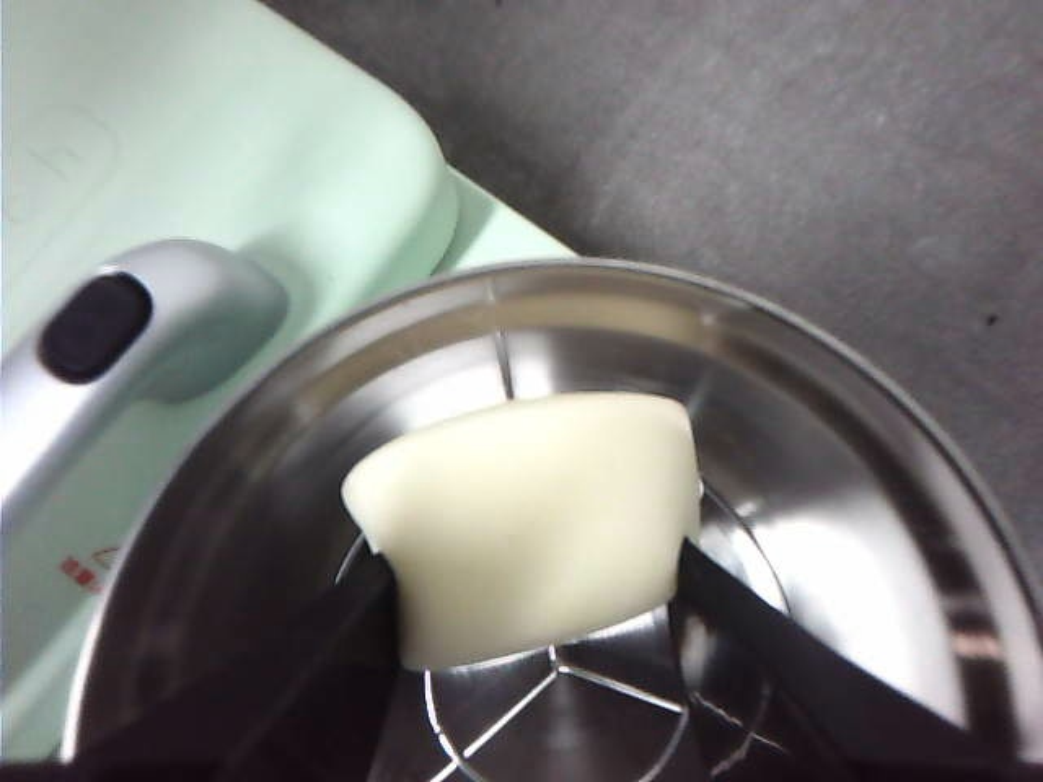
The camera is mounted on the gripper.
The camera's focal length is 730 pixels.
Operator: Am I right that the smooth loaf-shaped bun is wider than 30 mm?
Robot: Yes
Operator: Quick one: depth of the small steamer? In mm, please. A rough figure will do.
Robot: Estimated at 124 mm.
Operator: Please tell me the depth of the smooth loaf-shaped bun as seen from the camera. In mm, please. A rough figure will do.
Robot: Approximately 108 mm.
